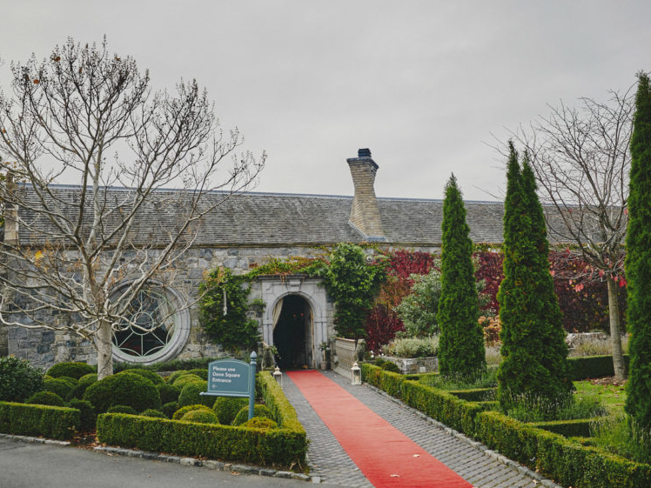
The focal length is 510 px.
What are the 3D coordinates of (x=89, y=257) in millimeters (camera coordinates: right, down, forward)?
(-4771, 282, 10660)

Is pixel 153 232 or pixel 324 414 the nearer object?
pixel 324 414

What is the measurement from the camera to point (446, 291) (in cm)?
1213

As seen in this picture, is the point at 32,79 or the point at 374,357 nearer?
the point at 32,79

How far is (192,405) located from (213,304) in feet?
25.5

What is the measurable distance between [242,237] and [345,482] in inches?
486

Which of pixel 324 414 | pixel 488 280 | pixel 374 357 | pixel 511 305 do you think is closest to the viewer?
pixel 511 305

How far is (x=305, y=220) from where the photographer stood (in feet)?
65.1

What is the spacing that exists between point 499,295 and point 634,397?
124 inches

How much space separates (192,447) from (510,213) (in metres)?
6.68

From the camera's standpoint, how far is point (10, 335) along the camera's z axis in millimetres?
15566

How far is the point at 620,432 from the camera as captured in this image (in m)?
6.36

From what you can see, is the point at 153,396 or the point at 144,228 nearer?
the point at 153,396

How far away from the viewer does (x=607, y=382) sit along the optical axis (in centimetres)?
1222

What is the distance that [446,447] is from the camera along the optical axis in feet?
26.7

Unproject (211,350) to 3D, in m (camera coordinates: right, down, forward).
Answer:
(-3.70, 3.51, 17.07)

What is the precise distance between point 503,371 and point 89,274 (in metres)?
8.29

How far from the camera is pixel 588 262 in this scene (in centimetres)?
1290

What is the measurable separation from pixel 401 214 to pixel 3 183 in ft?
47.4

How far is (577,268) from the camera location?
1881cm

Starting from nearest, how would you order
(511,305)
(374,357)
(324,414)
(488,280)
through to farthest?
(511,305)
(324,414)
(374,357)
(488,280)

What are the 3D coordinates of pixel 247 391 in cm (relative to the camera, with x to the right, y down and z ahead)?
(-131, 250, 882)

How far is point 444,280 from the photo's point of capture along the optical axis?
12227 millimetres
